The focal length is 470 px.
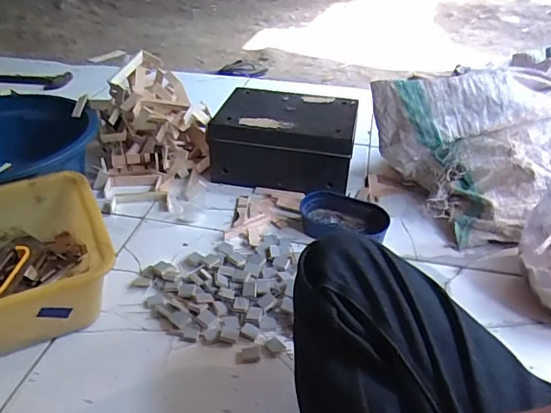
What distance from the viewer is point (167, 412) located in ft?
1.824

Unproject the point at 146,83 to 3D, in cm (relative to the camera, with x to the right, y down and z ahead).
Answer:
(-27.0, -25.7, 98.9)

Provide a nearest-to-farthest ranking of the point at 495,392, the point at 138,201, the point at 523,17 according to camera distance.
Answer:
1. the point at 495,392
2. the point at 138,201
3. the point at 523,17

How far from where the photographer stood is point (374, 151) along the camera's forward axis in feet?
3.557

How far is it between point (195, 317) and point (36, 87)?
42.12 inches

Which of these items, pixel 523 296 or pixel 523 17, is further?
pixel 523 17

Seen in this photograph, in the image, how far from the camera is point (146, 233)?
0.833m

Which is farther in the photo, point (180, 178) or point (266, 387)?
point (180, 178)

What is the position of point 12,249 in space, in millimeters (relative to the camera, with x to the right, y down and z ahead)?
(-383, 63, 686)

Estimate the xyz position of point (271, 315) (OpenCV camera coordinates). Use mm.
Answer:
(-6, 157, 678)

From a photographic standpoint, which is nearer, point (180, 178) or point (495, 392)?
point (495, 392)

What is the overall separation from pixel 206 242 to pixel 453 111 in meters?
0.483

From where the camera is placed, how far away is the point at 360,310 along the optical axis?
0.446m

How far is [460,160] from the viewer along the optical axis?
86.4cm

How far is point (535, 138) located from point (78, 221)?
84.7 cm

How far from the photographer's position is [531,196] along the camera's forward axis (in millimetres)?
816

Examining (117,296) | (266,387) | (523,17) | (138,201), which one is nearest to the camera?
(266,387)

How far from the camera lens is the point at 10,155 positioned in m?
0.999

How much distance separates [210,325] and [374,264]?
28.3 cm

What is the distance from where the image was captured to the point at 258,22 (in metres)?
2.631

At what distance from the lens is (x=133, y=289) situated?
716mm

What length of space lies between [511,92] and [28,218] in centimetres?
82.9

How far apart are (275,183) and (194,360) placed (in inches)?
16.77
